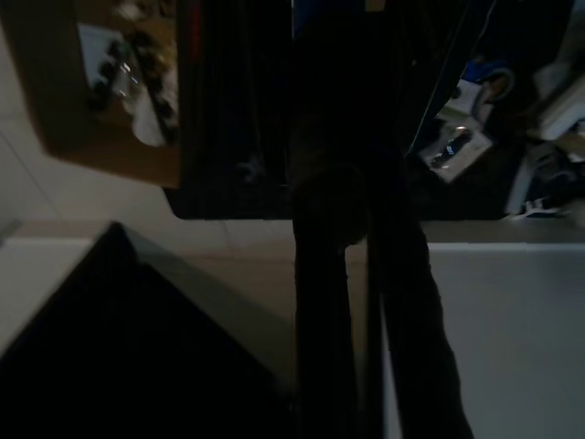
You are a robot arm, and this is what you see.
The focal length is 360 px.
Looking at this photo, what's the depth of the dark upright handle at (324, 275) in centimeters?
6.0
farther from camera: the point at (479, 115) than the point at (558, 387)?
yes
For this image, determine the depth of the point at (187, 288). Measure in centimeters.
87.1
